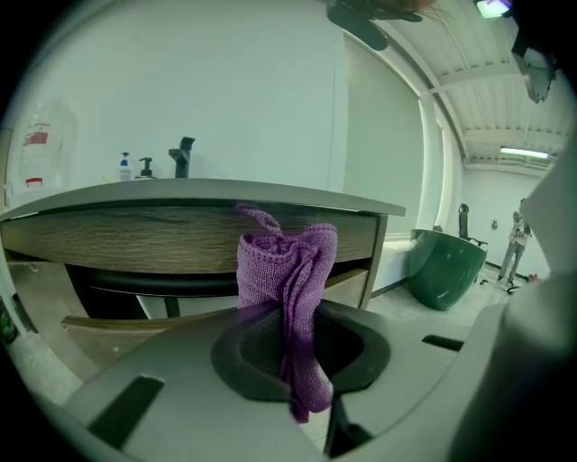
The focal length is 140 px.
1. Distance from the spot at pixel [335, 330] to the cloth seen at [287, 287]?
Around 4 cm.
